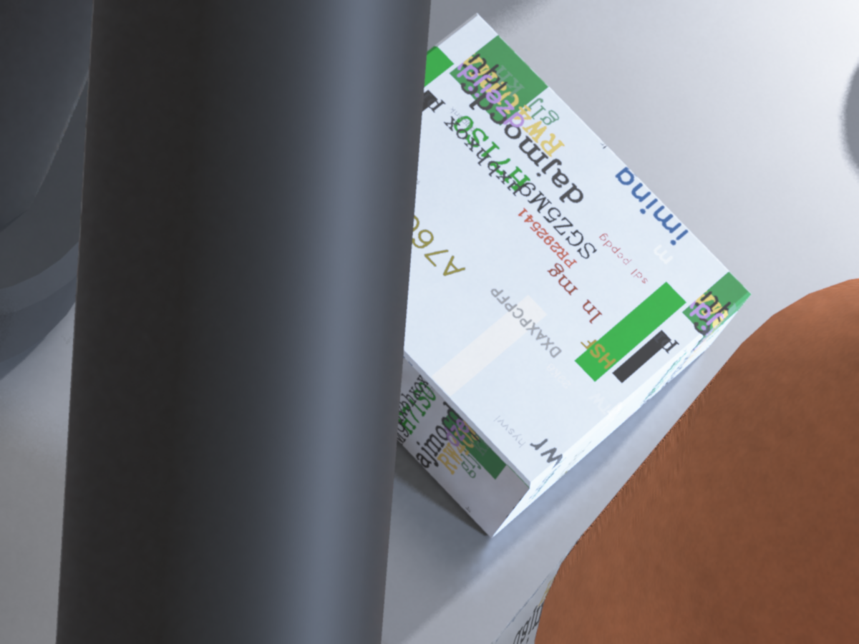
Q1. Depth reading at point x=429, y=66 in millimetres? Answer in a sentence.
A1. It's roughly 837 millimeters from the lens.

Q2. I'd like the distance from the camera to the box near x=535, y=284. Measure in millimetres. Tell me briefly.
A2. Roughly 821 millimeters from the viewpoint.

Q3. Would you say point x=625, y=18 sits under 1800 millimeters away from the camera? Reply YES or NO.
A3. YES

